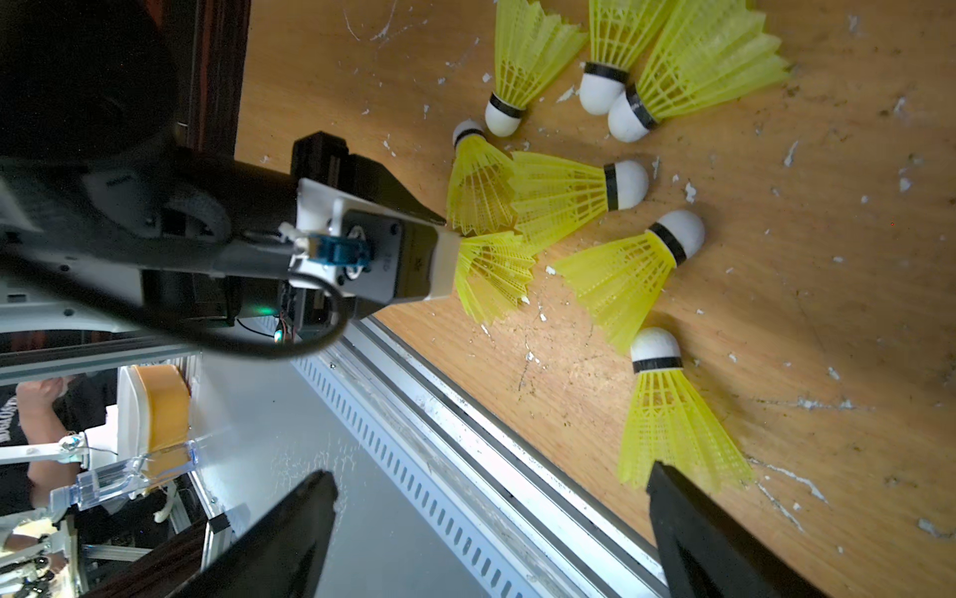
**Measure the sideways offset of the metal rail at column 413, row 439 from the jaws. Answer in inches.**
Best guess: 3 inches to the left.

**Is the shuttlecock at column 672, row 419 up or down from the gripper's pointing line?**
The gripper should go down.

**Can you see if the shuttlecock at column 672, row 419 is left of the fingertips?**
no

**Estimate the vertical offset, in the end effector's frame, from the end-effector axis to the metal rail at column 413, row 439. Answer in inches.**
Move the gripper 7 inches down.

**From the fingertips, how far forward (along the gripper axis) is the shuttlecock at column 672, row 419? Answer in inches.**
About 3 inches.

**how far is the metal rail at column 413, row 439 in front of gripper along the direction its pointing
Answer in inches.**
Roughly 7 inches ahead of the tips.

